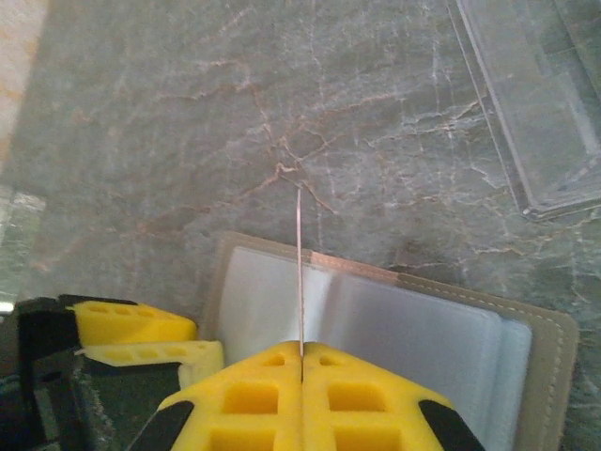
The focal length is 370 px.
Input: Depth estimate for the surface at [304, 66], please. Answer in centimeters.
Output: 19.9 cm
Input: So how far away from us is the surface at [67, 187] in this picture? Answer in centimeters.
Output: 34.2 cm
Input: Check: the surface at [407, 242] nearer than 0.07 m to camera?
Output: No
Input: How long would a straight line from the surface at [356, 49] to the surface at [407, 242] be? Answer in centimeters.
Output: 10.1 cm
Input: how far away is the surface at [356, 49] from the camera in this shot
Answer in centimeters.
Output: 18.2 cm
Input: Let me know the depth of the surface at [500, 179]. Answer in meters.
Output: 0.135 m
